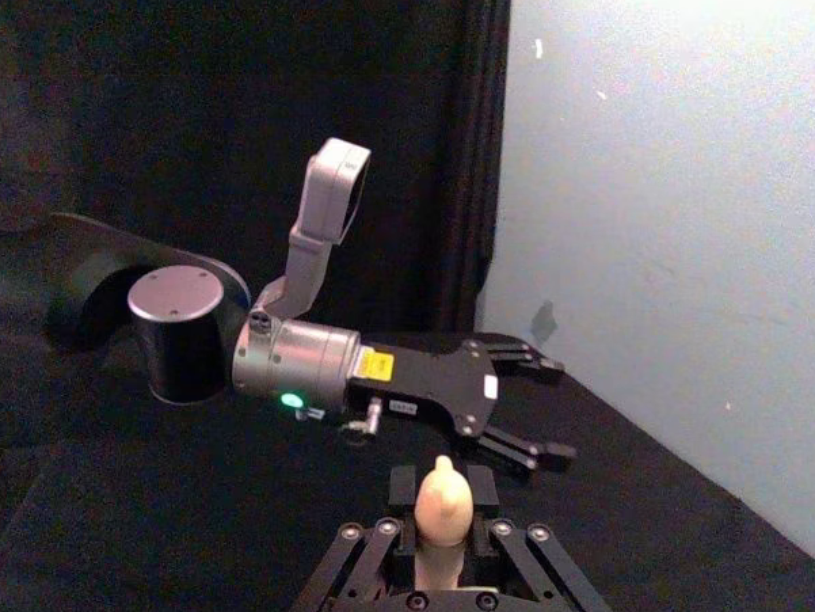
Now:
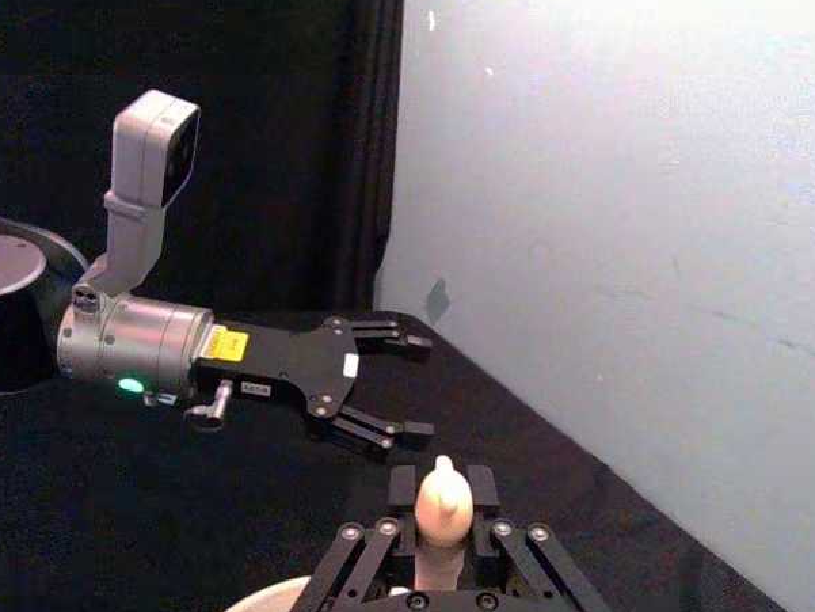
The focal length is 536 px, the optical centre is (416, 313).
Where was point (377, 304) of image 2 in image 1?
[479, 326]
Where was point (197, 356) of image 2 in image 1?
[351, 375]
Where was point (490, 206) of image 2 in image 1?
[602, 230]
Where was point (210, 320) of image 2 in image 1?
[359, 342]
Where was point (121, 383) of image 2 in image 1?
[283, 398]
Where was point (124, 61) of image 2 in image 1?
[254, 102]
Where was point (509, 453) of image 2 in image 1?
[630, 481]
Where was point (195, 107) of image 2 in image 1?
[367, 152]
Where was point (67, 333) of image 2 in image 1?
[241, 352]
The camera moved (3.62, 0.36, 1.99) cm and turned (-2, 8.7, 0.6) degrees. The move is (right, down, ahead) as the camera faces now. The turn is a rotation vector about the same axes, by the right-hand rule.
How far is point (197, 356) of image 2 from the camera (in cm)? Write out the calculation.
Same point in image 1: (351, 375)
Lens distortion: small
Without the rotation = (351, 375) rotated by (2, -8.7, -0.6) degrees = (267, 359)
Parallax in x = 267 - 197 = 70 px
Pixels from centre = 267 - 416 = -149 px
Depth = (focal length * move right - pixels from centre * move ahead) / parallax = (536 * 3.62 - (-149) * 1.99) / 70 = (1940.32 - (-296.51)) / 70 = 2236.83 / 70 = 32.0 cm
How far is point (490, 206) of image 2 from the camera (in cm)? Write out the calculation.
Same point in image 1: (602, 230)
Lens distortion: small
Without the rotation = (602, 230) rotated by (2, -8.7, -0.6) degrees = (515, 213)
Parallax in x = 515 - 490 = 25 px
Pixels from centre = 515 - 416 = 99 px
Depth = (focal length * move right - pixels from centre * move ahead) / parallax = (536 * 3.62 - 99 * 1.99) / 25 = (1940.32 - 197.01) / 25 = 1743.31 / 25 = 69.7 cm
